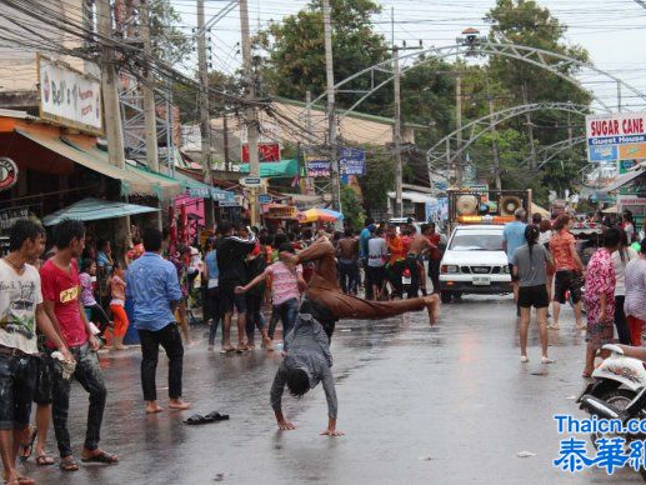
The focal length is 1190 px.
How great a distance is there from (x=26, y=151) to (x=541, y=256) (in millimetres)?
14542

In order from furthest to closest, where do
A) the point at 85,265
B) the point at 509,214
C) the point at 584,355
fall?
the point at 509,214 > the point at 85,265 > the point at 584,355

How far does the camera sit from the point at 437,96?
7918cm

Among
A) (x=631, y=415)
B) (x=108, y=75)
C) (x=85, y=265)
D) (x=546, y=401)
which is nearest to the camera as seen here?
(x=631, y=415)

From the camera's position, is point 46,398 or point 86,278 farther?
point 86,278

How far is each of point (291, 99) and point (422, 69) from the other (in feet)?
31.7

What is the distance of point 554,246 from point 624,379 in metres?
11.9

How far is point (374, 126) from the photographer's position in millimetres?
72808

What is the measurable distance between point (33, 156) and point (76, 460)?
58.8 feet

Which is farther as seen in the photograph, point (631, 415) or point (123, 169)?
point (123, 169)

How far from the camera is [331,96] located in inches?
1836

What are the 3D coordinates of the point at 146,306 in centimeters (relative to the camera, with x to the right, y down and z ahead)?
(-180, 66, 1219)

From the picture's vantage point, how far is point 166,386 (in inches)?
577

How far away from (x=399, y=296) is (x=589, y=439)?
62.2ft

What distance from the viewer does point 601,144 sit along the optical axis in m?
45.3

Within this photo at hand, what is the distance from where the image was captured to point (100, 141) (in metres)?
31.7

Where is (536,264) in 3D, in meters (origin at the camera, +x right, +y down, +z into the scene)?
(2.81, 0.29, 15.64)

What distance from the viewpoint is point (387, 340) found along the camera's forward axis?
1964cm

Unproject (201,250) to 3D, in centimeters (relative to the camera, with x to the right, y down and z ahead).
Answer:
(-303, 20, 2977)

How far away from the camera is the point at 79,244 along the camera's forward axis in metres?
9.88

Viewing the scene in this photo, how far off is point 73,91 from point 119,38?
2.48 meters

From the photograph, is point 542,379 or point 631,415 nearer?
point 631,415

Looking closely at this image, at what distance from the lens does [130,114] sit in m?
47.3
